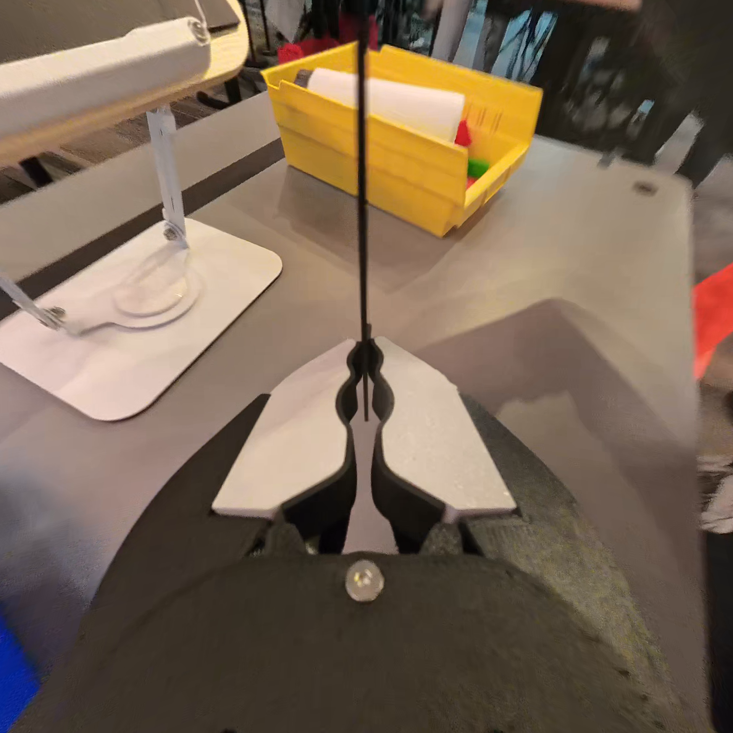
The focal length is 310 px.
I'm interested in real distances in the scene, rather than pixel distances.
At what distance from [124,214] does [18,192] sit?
191.7 centimetres

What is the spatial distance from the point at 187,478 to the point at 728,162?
12.341 ft

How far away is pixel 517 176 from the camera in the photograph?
0.481 metres

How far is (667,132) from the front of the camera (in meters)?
1.749

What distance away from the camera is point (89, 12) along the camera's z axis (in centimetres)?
16.7

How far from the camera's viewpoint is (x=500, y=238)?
39.4cm

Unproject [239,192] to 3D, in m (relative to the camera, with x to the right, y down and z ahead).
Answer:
(-0.169, -0.231, 0.409)

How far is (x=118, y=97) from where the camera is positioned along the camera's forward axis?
0.172 m

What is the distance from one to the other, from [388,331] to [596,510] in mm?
217

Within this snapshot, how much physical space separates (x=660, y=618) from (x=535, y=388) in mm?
165

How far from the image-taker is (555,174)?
491mm

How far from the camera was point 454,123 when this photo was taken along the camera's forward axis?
1.147ft

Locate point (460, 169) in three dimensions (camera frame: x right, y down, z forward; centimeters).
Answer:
(9.4, -19.6, 30.6)

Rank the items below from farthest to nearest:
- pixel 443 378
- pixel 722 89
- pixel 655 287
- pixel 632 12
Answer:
pixel 632 12 → pixel 655 287 → pixel 722 89 → pixel 443 378

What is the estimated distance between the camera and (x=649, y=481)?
239 millimetres

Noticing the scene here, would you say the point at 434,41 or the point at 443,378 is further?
the point at 434,41

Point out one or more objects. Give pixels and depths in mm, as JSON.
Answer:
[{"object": "grey counter", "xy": [555, 246], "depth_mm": 393}, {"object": "yellow bin", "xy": [380, 166], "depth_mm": 361}, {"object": "thin black card", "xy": [362, 198], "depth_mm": 134}]

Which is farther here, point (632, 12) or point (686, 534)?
point (632, 12)
